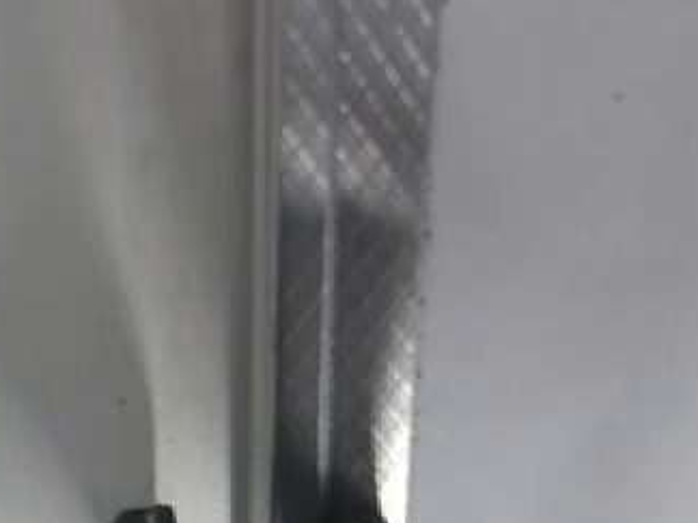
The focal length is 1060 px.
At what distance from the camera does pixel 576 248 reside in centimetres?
11.8

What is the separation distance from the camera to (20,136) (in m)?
0.10

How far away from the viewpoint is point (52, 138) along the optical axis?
0.346 ft

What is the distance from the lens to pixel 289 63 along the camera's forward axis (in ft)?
0.33

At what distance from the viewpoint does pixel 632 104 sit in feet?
0.38

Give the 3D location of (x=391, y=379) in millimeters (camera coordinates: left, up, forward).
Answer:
(-4, -13, 113)

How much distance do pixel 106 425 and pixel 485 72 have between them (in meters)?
0.06

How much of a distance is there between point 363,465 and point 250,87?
0.139ft

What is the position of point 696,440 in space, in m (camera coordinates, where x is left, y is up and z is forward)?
(-0.040, -0.021, 0.130)

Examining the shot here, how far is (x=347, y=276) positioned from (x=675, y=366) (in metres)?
0.04

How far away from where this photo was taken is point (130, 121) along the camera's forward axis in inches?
4.12

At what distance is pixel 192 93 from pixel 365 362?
0.108 feet

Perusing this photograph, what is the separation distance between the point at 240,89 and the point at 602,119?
3.8 cm

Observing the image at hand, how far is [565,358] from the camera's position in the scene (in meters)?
0.12

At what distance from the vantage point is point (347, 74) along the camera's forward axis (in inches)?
4.04

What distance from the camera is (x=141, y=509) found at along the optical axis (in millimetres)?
115

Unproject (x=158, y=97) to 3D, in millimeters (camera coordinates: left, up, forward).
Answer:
(19, 16, 104)
